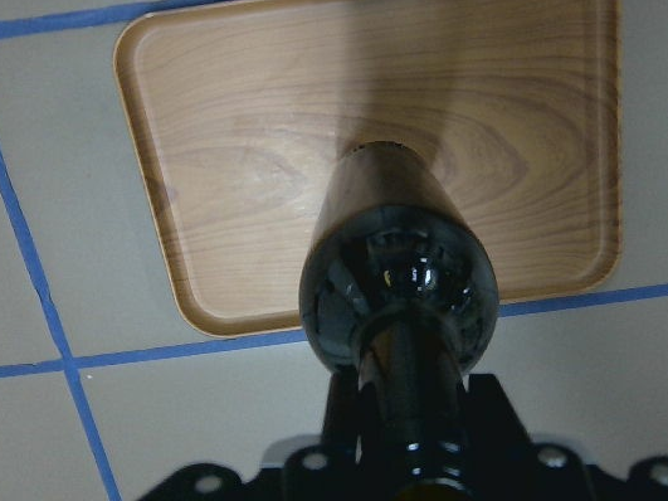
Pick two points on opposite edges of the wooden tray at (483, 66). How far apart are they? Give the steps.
Actual size ~ 31.2 cm
Edges: (145, 181), (617, 117)
Apparent size = sqrt((617 - 145)**2 + (181 - 117)**2) = 476 px
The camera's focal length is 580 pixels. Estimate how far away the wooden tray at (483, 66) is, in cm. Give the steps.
Depth = focal length * actual size / apparent size = 580 * 31.2 / 476 = 38.0 cm
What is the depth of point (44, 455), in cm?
45.9
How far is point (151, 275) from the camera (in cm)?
41.1
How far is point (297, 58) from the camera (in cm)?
36.5
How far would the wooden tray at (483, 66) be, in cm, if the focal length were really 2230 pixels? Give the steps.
Depth = focal length * actual size / apparent size = 2230 * 31.2 / 476 = 146.2 cm
